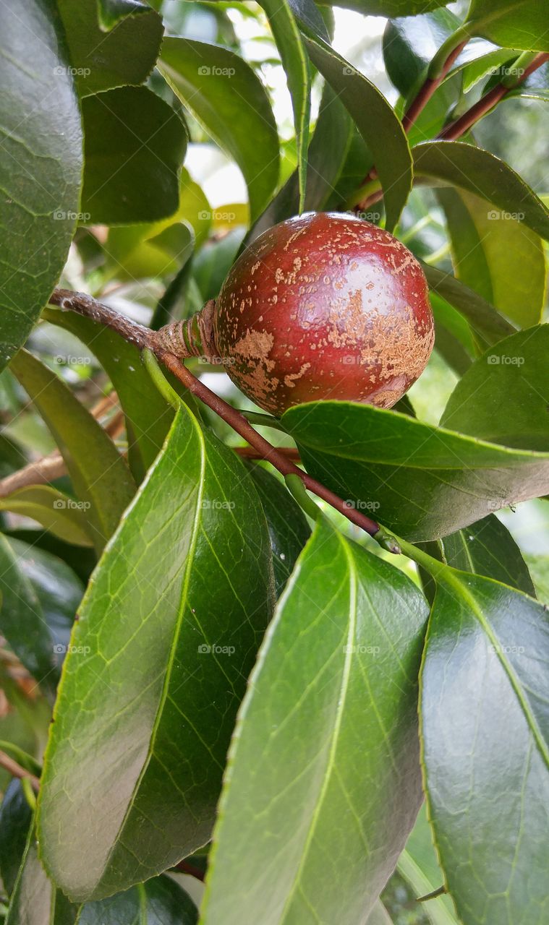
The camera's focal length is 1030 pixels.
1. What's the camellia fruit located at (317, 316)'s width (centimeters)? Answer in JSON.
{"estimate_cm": 3.4}
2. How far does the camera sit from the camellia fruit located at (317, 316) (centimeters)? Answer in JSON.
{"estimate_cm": 18.7}
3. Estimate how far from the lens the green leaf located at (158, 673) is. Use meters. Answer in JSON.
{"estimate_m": 0.176}
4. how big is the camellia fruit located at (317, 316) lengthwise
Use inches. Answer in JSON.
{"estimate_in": 2.0}
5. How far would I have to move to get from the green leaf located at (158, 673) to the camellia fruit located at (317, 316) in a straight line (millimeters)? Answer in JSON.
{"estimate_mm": 69}
